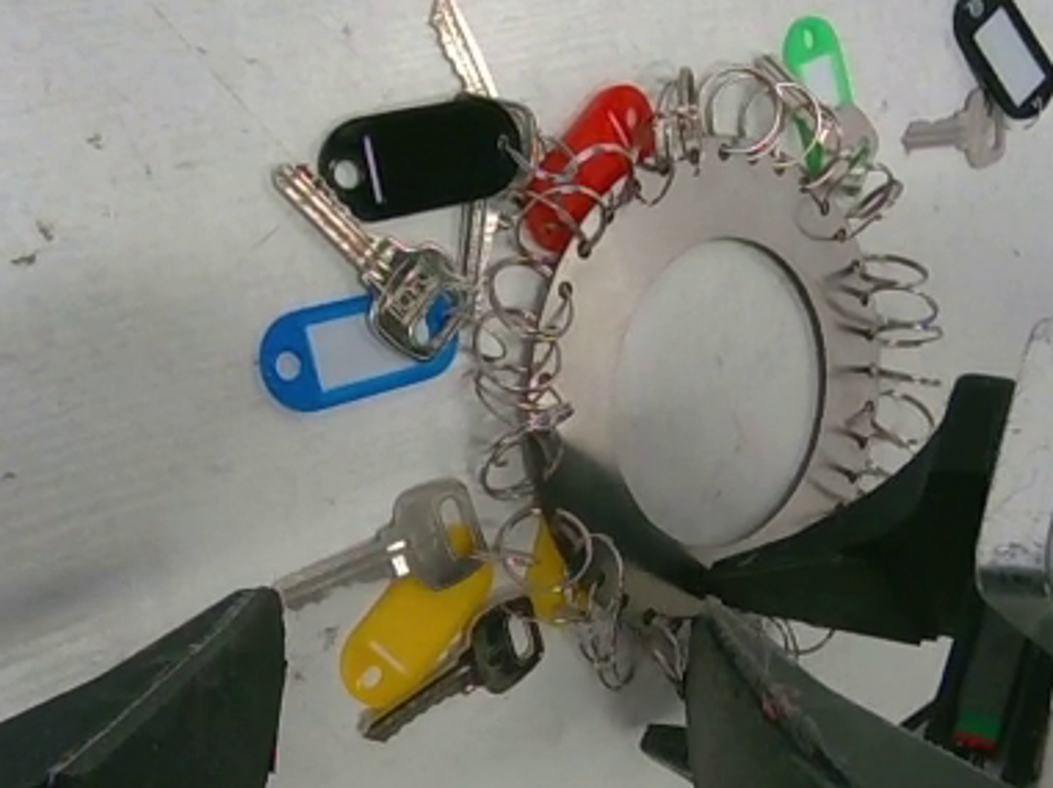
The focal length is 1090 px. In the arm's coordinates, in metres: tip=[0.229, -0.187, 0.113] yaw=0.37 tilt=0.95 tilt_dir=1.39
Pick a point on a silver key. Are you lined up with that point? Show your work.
Silver key: at (415, 546)
Where the gripper would land if it went straight down: (223, 531)
Gap right in the image ≈ 0.046 m
Gap up in the image ≈ -0.007 m
Image right, in the arm's axes = (cos(yaw), sin(yaw)) = (cos(0.37), sin(0.37)) = (0.932, 0.362)
Image up, in the arm's axes = (-sin(yaw), cos(yaw)) = (-0.362, 0.932)
Move = gap right × image right + gap up × image up = 0.046 × (0.932, 0.362) + (-0.007) × (-0.362, 0.932) = (0.045, 0.010) m
Target = tip + move = (0.229, -0.187) + (0.045, 0.010) = (0.274, -0.177) m
Length of the move = √(0.045² + 0.010²) = 0.046 m
Lined up (within 0.02 m)? 0.046 ≥ 0.02, so no
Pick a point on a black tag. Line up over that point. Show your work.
Black tag: at (421, 158)
Where the gripper would land if it went straight down: (223, 531)
Gap right in the image ≈ 0.044 m
Gap up in the image ≈ 0.081 m
Image right, in the arm's axes = (cos(yaw), sin(yaw)) = (cos(0.37), sin(0.37)) = (0.932, 0.362)
Image up, in the arm's axes = (-sin(yaw), cos(yaw)) = (-0.362, 0.932)
Move = gap right × image right + gap up × image up = 0.044 × (0.932, 0.362) + 0.081 × (-0.362, 0.932) = (0.012, 0.091) m
Target = tip + move = (0.229, -0.187) + (0.012, 0.091) = (0.241, -0.096) m
Length of the move = √(0.012² + 0.091²) = 0.092 m
Lined up to begin with (within 0.02 m)? 0.092 ≥ 0.02, so no
